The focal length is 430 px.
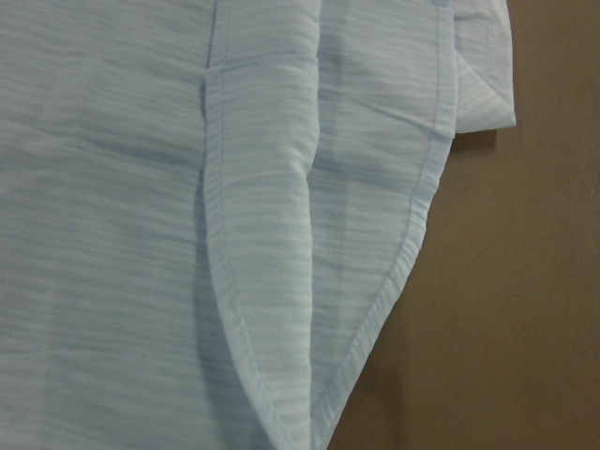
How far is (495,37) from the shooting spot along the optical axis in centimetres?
23.8

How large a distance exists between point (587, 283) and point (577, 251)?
0.052 ft

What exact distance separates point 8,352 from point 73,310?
0.083 feet

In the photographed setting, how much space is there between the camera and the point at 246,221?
6.98 inches

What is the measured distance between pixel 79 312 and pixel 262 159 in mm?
93

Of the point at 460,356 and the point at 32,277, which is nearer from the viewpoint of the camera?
the point at 32,277

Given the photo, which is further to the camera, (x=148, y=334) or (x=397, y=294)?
(x=397, y=294)

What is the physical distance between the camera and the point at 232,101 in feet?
0.627

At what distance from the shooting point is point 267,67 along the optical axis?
0.196 metres

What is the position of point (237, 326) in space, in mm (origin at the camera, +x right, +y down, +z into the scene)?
(-24, 39, 165)

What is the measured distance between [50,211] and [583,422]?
0.802 feet

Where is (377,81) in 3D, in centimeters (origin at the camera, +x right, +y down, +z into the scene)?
(3.7, -7.0, 21.2)

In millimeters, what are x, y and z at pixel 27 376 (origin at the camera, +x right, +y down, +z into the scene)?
(-99, 55, 156)

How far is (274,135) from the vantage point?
187mm

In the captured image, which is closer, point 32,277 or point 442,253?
point 32,277

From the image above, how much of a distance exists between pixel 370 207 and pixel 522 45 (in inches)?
5.41

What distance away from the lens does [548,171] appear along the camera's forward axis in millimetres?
222

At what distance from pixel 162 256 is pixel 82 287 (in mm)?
32

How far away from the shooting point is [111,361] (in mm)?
162

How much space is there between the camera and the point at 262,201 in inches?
7.07

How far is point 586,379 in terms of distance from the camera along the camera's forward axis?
0.646 feet
